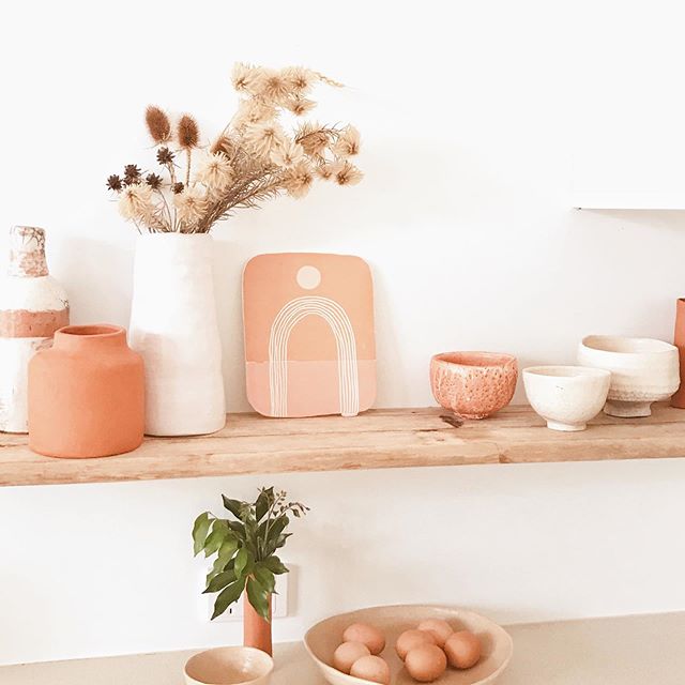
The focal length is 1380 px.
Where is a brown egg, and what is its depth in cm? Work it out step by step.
Position in the image: (426, 663)
Endpoints: (405, 667), (446, 658)
Span in pixels = sqrt((446 - 405)^2 + (667 - 658)^2) = 42 px
Physical span ≈ 5.5 cm
Distance = focal length * physical span / span in pixels = 1380 * 5.5 / 42 = 180.7 cm
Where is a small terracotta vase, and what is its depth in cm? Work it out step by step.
Position in the image: (86, 394)
Endpoints: (72, 457), (101, 324)
Span in pixels = sqrt((101 - 72)^2 + (457 - 324)^2) = 136 px
Physical span ≈ 15.9 cm
Distance = focal length * physical span / span in pixels = 1380 * 15.9 / 136 = 161.3 cm
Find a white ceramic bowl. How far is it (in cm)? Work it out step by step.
Position in the image: (633, 371)
Endpoints: (580, 344), (673, 392)
Span in pixels = sqrt((673 - 580)^2 + (392 - 344)^2) = 105 px
Physical span ≈ 13.8 cm
Distance = focal length * physical span / span in pixels = 1380 * 13.8 / 105 = 181.4 cm
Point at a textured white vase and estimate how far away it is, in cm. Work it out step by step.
Position in the image: (177, 334)
Endpoints: (168, 233), (187, 435)
Span in pixels = sqrt((187 - 168)^2 + (435 - 233)^2) = 203 px
Physical span ≈ 25.1 cm
Distance = focal length * physical span / span in pixels = 1380 * 25.1 / 203 = 170.6 cm
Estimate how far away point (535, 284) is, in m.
1.920
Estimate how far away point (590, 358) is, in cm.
183.6
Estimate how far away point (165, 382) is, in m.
1.708
